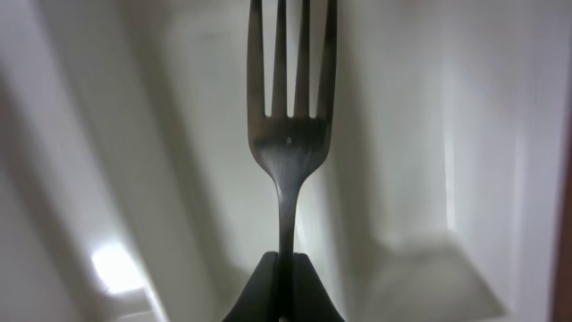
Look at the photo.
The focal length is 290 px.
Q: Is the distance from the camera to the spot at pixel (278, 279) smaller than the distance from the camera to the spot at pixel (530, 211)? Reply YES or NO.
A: YES
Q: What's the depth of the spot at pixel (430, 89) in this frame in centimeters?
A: 18.3
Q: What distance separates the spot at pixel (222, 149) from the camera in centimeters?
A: 18.7
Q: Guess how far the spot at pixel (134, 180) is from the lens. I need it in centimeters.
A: 16.8
